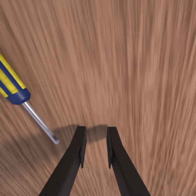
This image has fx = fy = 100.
The distance from the camera to the screwdriver at 20,95 is 8.1 cm.
Along the camera's viewing axis, the spot at pixel 178,13 is 7.2 cm out.
Of the spot at pixel 100,37 and the spot at pixel 133,103, the one sitting further away is the spot at pixel 133,103.
